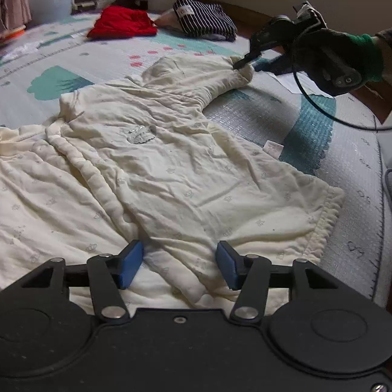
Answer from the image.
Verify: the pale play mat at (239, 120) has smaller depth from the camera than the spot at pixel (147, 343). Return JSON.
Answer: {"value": false}
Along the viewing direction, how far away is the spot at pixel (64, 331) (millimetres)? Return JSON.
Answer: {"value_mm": 45}
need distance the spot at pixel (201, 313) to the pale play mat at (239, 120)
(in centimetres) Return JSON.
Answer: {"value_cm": 27.1}
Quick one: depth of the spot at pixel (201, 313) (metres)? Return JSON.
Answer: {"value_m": 0.062}
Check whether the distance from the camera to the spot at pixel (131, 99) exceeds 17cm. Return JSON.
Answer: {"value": true}
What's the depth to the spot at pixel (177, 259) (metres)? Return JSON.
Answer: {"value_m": 0.143}
